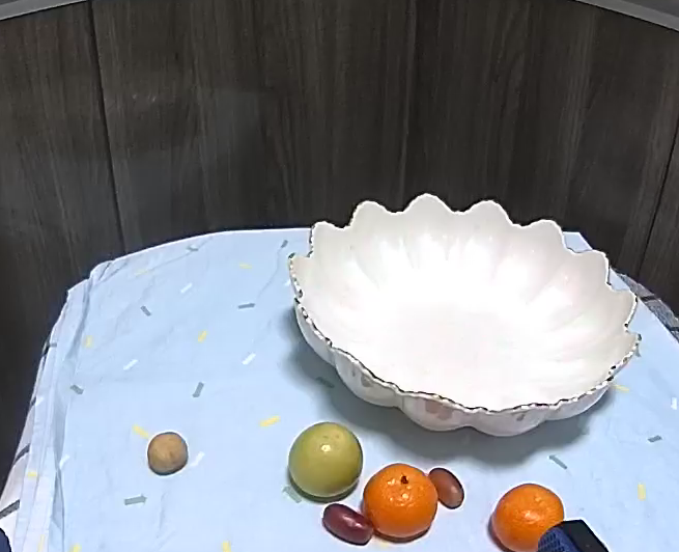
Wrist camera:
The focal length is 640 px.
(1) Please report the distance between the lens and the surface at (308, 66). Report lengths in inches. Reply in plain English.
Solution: Close to 29 in.
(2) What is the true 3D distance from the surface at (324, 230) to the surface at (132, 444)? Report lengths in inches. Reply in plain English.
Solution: Around 10 in.
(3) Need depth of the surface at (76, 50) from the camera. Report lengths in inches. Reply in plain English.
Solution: The surface at (76, 50) sits about 21 in away.
